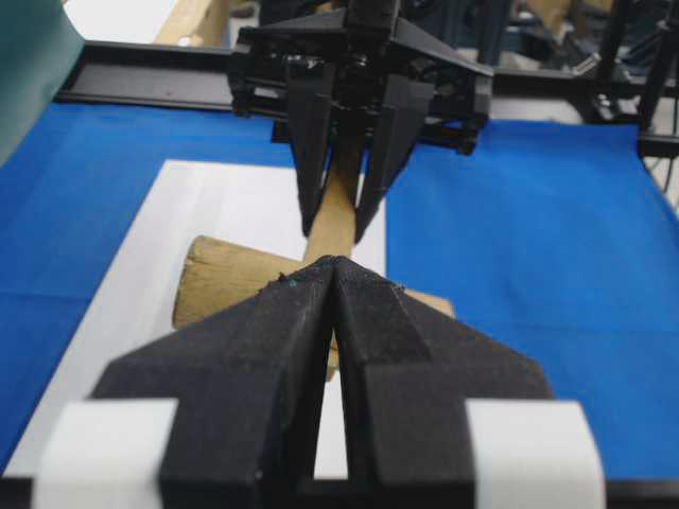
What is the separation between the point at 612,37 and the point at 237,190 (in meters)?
0.553

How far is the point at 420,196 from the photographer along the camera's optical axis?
2.155ft

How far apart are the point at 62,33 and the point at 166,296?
2.612 ft

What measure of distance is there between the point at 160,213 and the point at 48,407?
0.529m

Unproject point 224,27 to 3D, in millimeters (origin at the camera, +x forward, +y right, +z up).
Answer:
(2454, -377, 816)

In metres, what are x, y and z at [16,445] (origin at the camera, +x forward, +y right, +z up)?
(0.091, -0.042, -0.026)

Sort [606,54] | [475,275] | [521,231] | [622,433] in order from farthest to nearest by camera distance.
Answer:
[606,54], [521,231], [475,275], [622,433]

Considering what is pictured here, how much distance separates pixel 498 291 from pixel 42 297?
454mm

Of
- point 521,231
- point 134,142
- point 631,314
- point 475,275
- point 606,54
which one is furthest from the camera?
point 606,54

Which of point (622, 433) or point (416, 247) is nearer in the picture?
point (622, 433)

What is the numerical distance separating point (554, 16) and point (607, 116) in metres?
3.173

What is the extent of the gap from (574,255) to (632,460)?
1.758ft

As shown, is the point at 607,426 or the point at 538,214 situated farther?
the point at 538,214

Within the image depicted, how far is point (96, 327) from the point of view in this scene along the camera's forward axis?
4.40 inches

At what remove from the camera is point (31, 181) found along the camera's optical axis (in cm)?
64.3

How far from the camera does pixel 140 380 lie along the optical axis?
0.060 m

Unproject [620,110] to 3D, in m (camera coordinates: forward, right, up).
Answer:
(0.847, 0.367, 0.177)

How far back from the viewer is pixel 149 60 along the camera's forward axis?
2.918 ft

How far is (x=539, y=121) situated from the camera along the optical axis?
77.9cm

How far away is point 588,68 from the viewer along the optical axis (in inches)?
35.76

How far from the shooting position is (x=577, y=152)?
2.440 feet

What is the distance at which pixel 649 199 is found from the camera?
672 mm

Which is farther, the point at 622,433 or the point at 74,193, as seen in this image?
the point at 74,193
